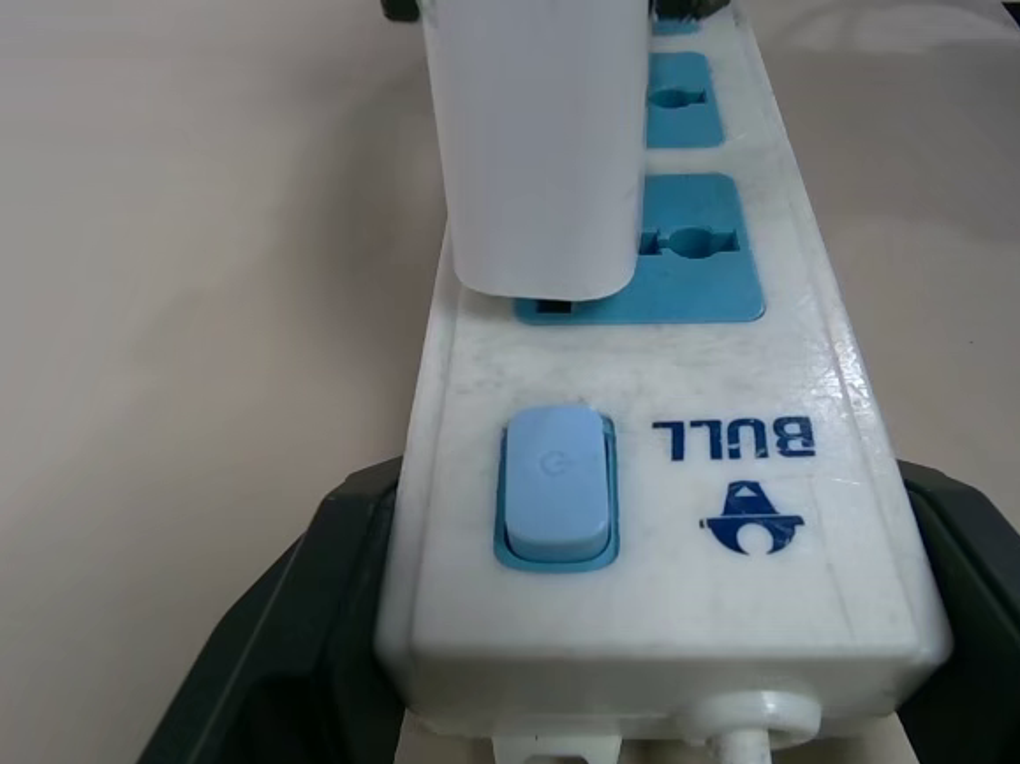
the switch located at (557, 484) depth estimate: 2.9 in
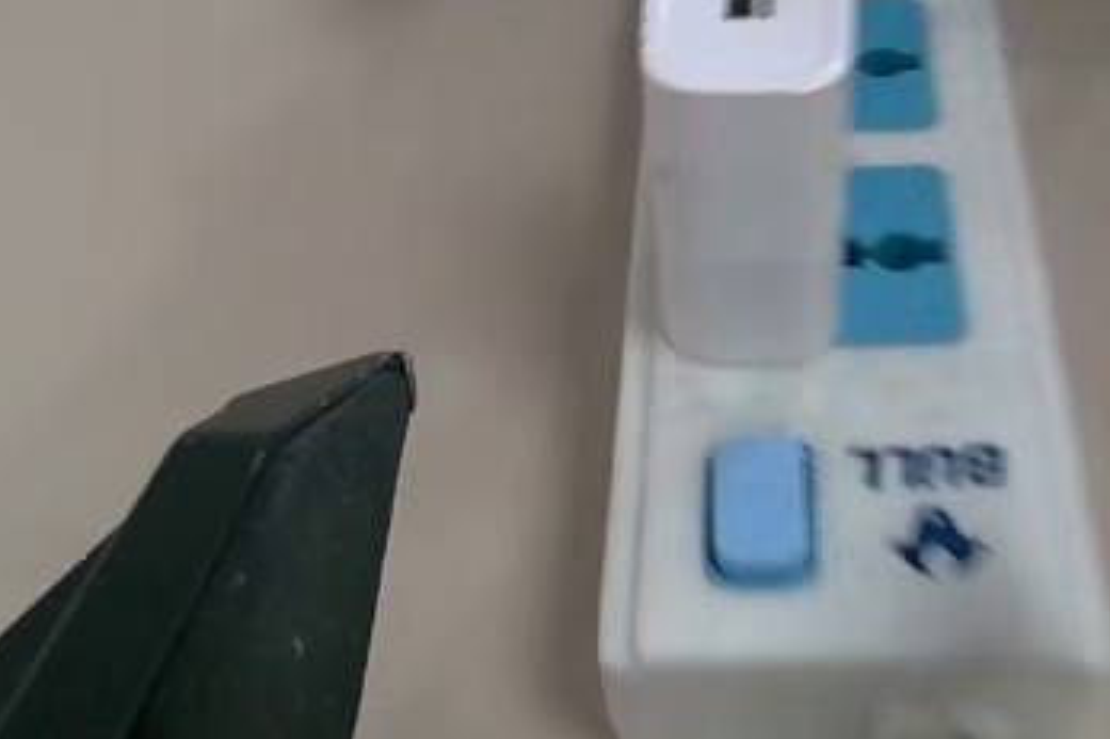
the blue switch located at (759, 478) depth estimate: 5.9 in
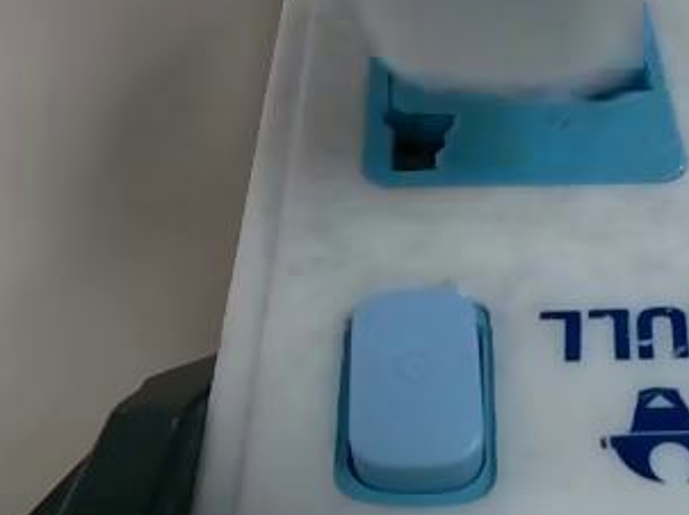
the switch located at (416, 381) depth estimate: 2.9 in
